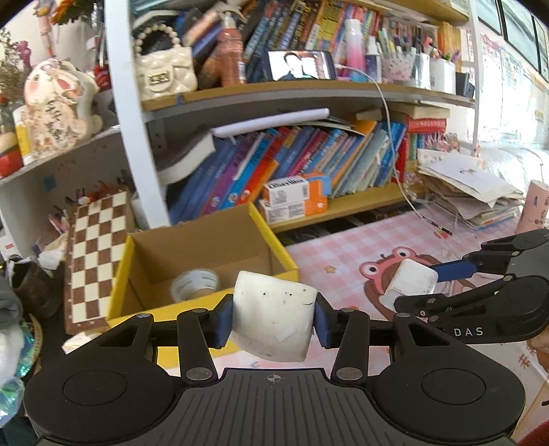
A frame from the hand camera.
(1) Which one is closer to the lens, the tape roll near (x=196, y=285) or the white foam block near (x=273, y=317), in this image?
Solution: The closer one is the white foam block.
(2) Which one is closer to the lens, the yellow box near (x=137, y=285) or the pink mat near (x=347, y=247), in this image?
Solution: The closer one is the yellow box.
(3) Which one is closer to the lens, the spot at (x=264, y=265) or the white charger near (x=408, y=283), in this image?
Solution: The closer one is the white charger near (x=408, y=283).
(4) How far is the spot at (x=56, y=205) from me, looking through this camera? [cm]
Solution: I'd say 54.7 cm.
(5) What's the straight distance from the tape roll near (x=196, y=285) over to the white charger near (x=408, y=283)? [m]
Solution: About 0.346 m.
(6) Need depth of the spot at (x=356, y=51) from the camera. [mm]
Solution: About 430 mm from the camera.
